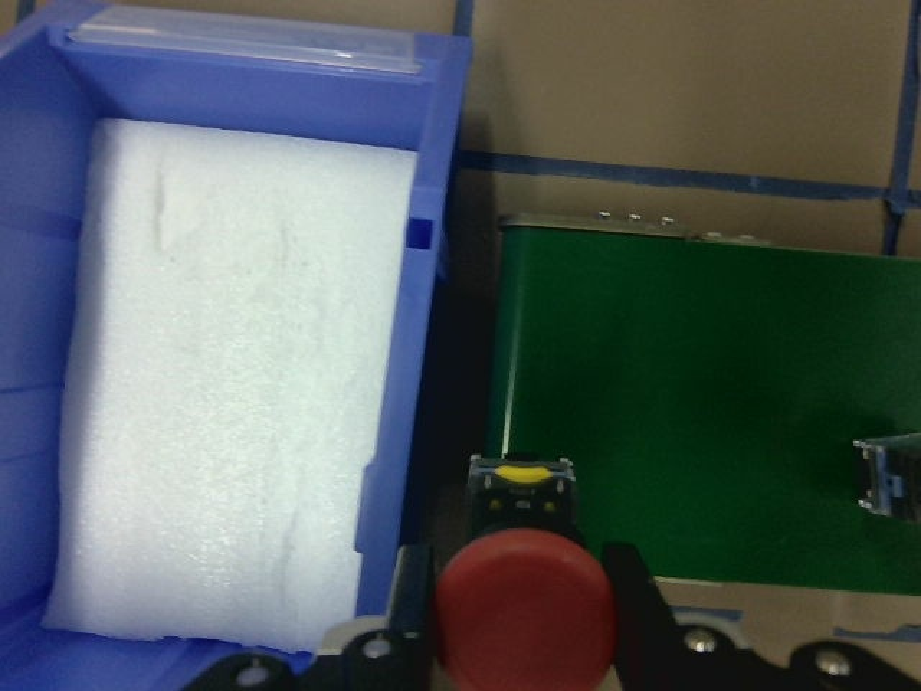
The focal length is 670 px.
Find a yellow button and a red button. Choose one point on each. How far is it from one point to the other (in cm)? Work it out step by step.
Yellow button: at (523, 475), depth ≈ 18.4 cm
Red button: at (523, 596), depth ≈ 14.2 cm
Difference across the image ≈ 1.8 cm
Depth difference = 18.4 - 14.2 = 4.2 cm
Straight-line distance = √(difference across the image² + depth difference²) = √(1.8² + 4.2²) = 4.6 cm
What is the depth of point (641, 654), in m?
0.122
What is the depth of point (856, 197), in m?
0.353
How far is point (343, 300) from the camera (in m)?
0.325
